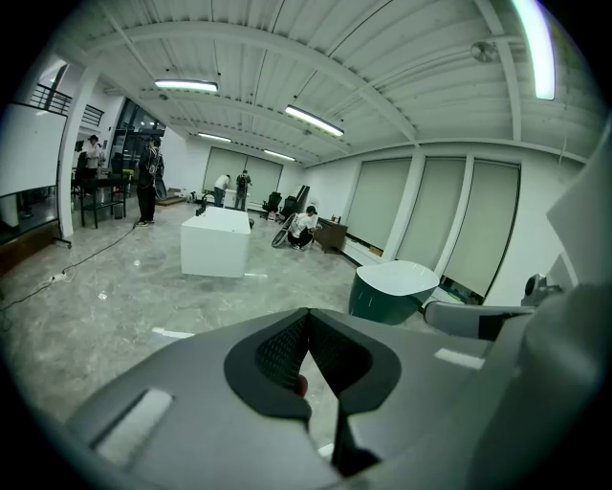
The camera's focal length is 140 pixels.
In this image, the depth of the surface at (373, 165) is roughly 10.1ft.
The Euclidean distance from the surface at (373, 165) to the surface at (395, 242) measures 6.5ft.
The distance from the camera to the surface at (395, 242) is 7.7ft.
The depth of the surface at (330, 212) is 13.7ft.
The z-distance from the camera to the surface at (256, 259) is 7.0ft.
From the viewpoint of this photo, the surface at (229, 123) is 10.2ft away.
